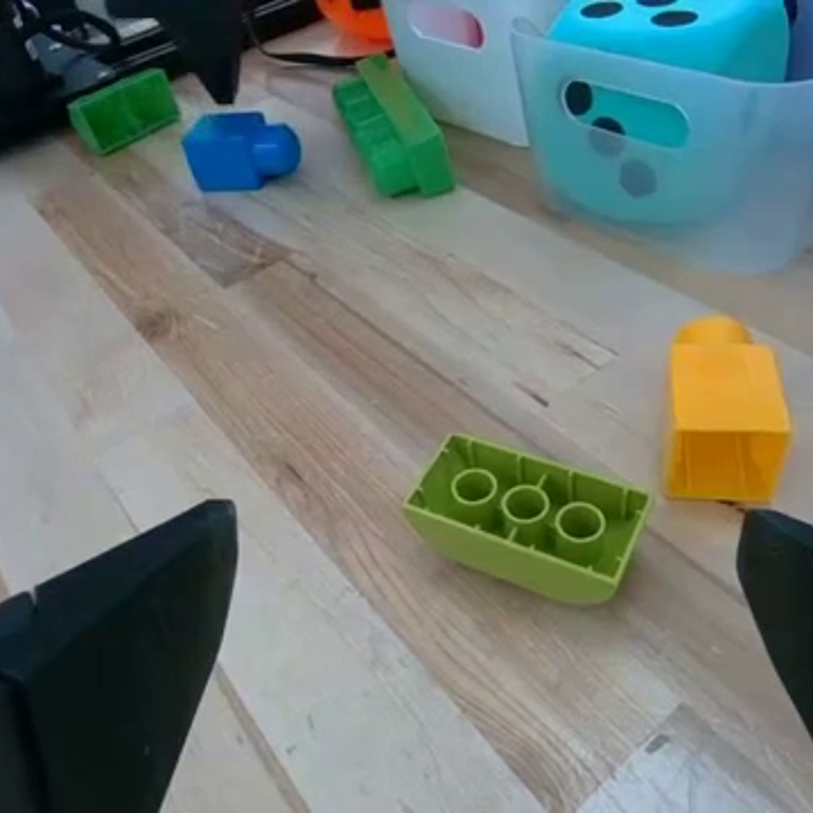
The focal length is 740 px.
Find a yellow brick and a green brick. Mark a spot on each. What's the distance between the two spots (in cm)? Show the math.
Yellow brick: at (728, 412), depth ≈ 20.9 cm
Green brick: at (529, 518), depth ≈ 21.4 cm
Gap in the image plane ≈ 6.4 cm
Depth gap = 21.4 - 20.9 = 0.5 cm
Straight-line distance = sqrt(gap in the image plane^2 + depth gap^2) = sqrt(6.4^2 + 0.5^2) = 6.4 cm
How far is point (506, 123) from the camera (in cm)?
39.6
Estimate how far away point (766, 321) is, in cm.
27.8
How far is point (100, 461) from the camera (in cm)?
27.7
